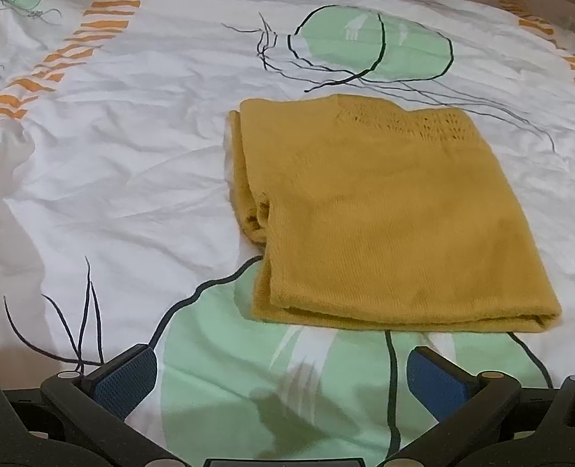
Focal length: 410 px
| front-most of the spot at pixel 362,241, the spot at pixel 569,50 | the spot at pixel 362,241 |
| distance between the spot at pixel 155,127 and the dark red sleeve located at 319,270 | not visible |
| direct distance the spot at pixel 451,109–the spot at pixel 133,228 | 28 centimetres |
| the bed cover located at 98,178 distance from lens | 29 centimetres |
